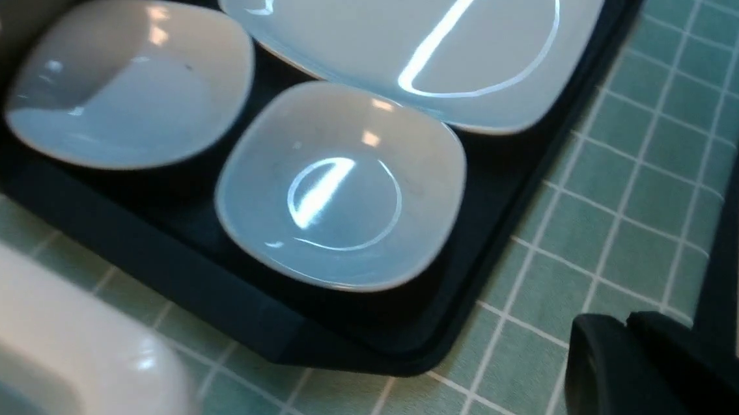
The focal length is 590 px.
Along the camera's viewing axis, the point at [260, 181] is 33 cm out.
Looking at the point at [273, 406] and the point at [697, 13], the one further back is the point at [697, 13].
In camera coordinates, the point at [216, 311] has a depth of 29 cm.
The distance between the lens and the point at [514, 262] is 34 cm.
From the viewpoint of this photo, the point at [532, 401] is 30 cm away.
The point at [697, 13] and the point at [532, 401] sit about 36 cm from each other.
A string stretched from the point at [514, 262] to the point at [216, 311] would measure 17 cm.
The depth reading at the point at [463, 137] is 38 cm.
